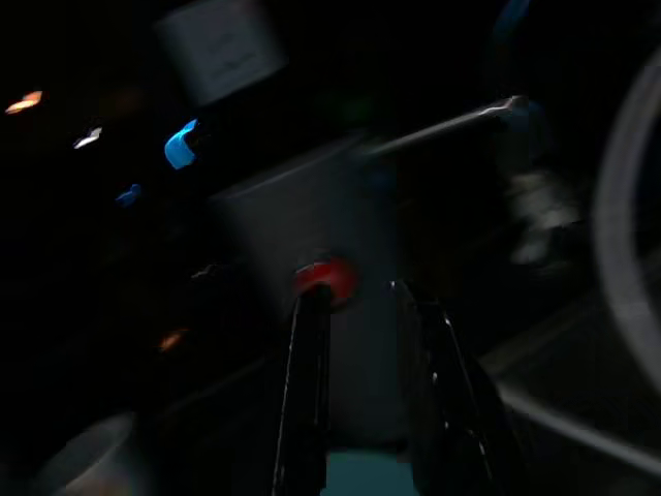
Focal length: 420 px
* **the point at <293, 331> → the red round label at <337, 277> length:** 21.0 cm
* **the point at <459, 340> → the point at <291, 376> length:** 3.3 cm
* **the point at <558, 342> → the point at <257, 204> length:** 33.0 cm
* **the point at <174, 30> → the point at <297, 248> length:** 24.8 cm
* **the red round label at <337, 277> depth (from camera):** 29.4 cm
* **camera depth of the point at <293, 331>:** 8.4 cm
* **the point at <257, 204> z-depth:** 28.7 cm
